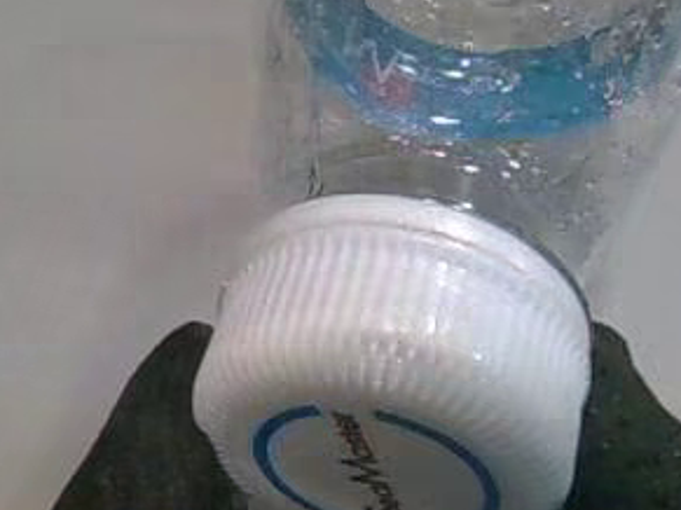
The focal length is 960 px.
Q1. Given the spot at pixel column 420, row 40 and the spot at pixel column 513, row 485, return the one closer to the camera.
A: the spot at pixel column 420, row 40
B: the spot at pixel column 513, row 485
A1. B

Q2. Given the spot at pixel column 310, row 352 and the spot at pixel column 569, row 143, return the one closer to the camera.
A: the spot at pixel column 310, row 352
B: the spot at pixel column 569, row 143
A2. A

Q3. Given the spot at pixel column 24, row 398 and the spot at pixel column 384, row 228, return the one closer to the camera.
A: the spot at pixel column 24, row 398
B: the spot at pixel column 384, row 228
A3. B

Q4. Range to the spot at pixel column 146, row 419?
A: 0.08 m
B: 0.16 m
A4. A

